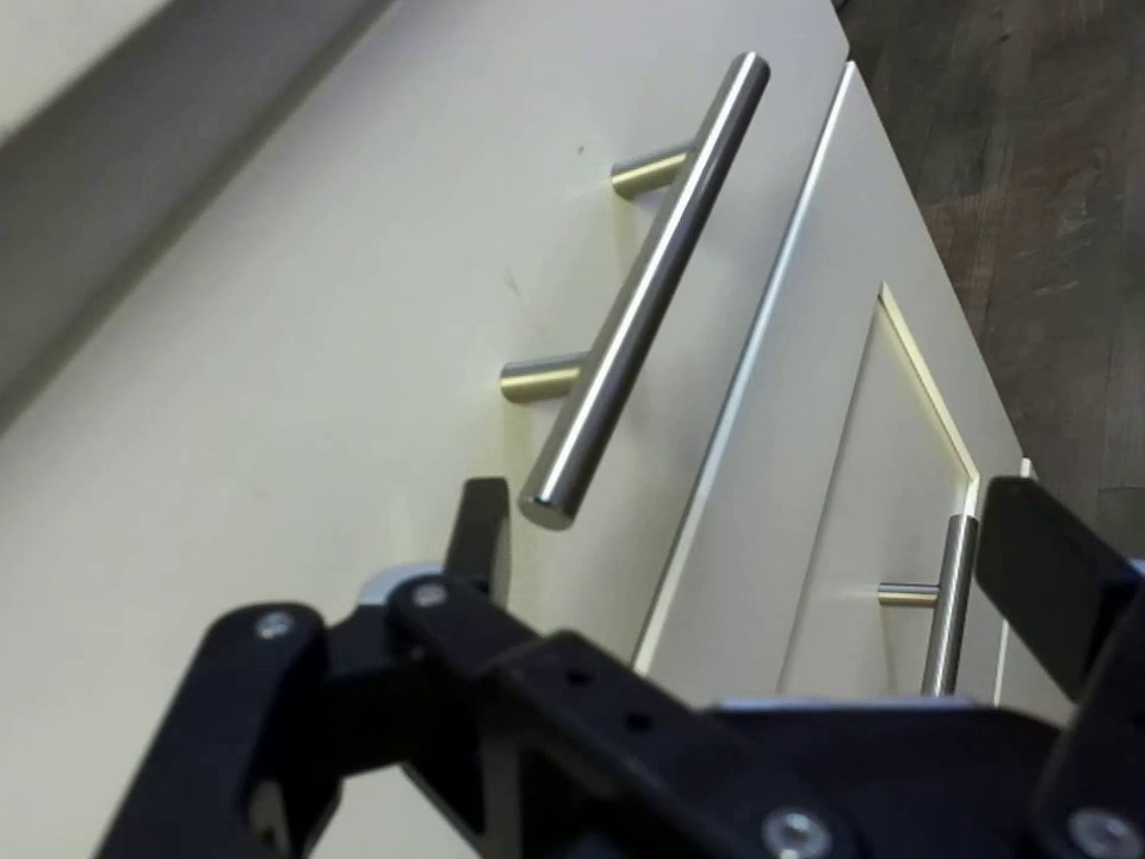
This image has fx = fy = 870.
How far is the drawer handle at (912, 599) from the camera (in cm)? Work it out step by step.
True span ≈ 3.5 cm
Opposite edges: (877, 594), (965, 607)
Apparent span = sqrt((965 - 877)^2 + (607 - 594)^2) = 89 px
Depth = focal length * true span / apparent span = 870 * 3.5 / 89 = 34.2 cm
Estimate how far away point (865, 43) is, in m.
1.83
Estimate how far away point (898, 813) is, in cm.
8.2
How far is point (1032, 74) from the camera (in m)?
1.46
